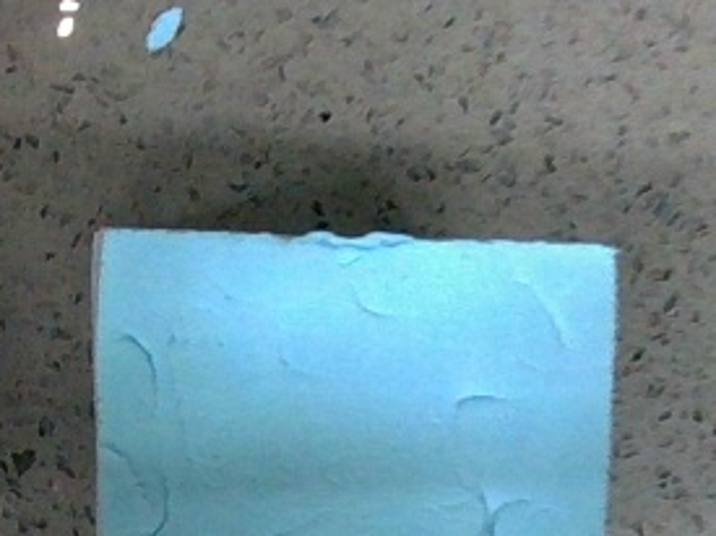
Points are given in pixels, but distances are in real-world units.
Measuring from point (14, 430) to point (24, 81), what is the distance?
0.181ft

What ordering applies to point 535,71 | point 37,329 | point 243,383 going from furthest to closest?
point 535,71 > point 37,329 > point 243,383

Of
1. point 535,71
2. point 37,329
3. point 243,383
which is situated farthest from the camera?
point 535,71

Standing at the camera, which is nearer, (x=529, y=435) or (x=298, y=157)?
(x=529, y=435)

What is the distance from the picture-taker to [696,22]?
19.7 centimetres

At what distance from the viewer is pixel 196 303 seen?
10.9 centimetres

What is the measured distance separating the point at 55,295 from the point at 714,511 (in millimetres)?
125

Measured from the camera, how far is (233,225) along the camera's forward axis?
170 millimetres

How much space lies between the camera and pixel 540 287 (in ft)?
0.396

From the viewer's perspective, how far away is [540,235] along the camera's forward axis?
18.7 cm

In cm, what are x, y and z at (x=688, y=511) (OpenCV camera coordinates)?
(6.0, 4.5, 19.4)

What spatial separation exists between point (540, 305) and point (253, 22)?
78 mm

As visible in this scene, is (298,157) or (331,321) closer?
(331,321)

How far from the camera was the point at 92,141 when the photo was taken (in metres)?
0.164

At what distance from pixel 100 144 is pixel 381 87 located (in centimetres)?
4.8

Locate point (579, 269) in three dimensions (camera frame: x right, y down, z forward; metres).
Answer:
(0.025, 0.000, 0.123)

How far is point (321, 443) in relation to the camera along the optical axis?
0.368ft

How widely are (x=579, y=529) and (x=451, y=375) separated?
0.079 ft

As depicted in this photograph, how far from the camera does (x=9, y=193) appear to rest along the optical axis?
16.0 centimetres

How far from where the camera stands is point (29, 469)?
159mm

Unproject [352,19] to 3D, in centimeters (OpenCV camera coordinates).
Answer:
(-0.1, -4.1, 17.8)
